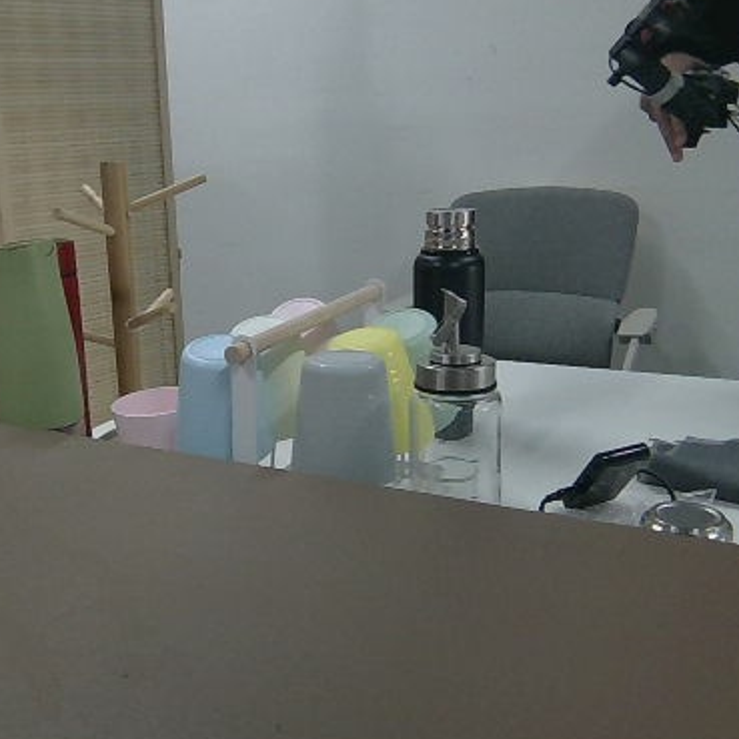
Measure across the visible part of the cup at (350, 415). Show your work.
Real size ~ 6.1 cm
Edge pixels: (299, 409), (390, 420)
Apparent size = sqrt((390 - 299)**2 + (420 - 409)**2) = 92 px
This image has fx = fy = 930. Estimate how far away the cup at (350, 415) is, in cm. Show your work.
Distance from the camera = focal length * real size / apparent size = 930 * 6.1 / 92 = 61.7 cm
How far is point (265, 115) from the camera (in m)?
2.634
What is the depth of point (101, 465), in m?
0.620
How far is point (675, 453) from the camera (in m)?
0.820
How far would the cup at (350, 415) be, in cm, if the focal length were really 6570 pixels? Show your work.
Distance from the camera = focal length * real size / apparent size = 6570 * 6.1 / 92 = 435.6 cm
